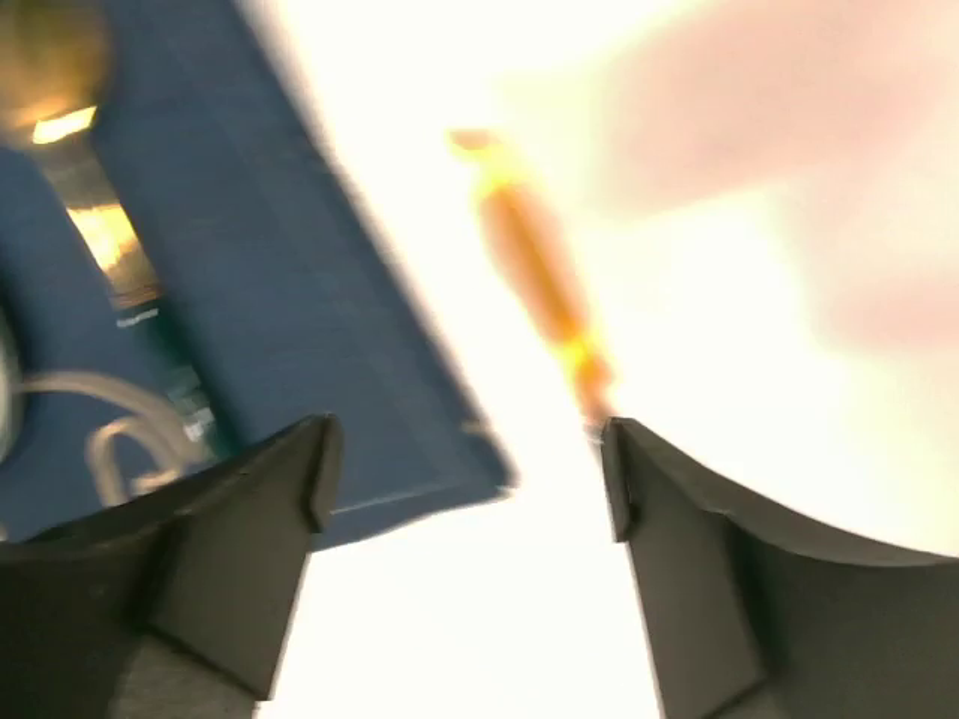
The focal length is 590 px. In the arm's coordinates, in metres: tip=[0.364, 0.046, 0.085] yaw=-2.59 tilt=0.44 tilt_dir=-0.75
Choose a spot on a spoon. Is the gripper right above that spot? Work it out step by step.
Spoon: at (54, 45)
Spot straight below the gripper: (502, 322)
Gap right in the image: about -0.141 m
Gap up in the image: about 0.090 m
Image right, in the arm's axes = (cos(yaw), sin(yaw)) = (cos(-2.59), sin(-2.59)) = (-0.852, -0.524)
Image up, in the arm's axes = (-sin(yaw), cos(yaw)) = (0.524, -0.852)
Move = gap right * image right + gap up * image up = -0.141 * (-0.852, -0.524) + 0.090 * (0.524, -0.852) = (0.167, -0.003) m
Goal = tip + move = (0.364, 0.046) + (0.167, -0.003) = (0.531, 0.043) m
Distance to move = sqrt(0.167^2 + (-0.003)^2) = 0.167 m
Lined up (within 0.02 m)? 0.167 >= 0.02, so no
